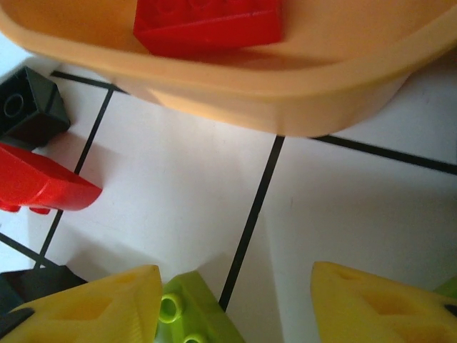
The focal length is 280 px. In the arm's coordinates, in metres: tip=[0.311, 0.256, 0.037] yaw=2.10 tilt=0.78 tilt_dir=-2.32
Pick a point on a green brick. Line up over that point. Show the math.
Green brick: pixel (189, 311)
Spot straight below the gripper: (250, 273)
Gap right in the image ≈ -0.018 m
Gap up in the image ≈ -0.011 m
Image right, in the arm's axes = (cos(yaw), sin(yaw)) = (cos(2.10), sin(2.10)) = (-0.505, 0.863)
Image up, in the arm's axes = (-sin(yaw), cos(yaw)) = (-0.863, -0.505)
Move = gap right × image right + gap up × image up = -0.018 × (-0.505, 0.863) + (-0.011) × (-0.863, -0.505) = (0.019, -0.010) m
Goal = tip + move = (0.311, 0.256) + (0.019, -0.010) = (0.330, 0.246) m
Length of the move = √(0.019² + (-0.010)²) = 0.021 m
Lined up before the move (within 0.02 m)? 0.021 ≥ 0.02, so no
